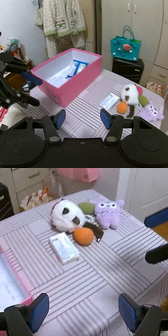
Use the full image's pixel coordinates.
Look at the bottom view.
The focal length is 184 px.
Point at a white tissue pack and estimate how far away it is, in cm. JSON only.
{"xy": [64, 248], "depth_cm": 40.0}
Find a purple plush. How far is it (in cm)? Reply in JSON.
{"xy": [109, 213], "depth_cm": 46.9}
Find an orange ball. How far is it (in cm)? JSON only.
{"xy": [84, 236], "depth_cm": 42.0}
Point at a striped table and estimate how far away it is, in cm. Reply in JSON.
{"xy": [80, 274], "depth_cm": 38.1}
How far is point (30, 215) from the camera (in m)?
0.515
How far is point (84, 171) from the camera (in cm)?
99.2
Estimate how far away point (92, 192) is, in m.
0.609
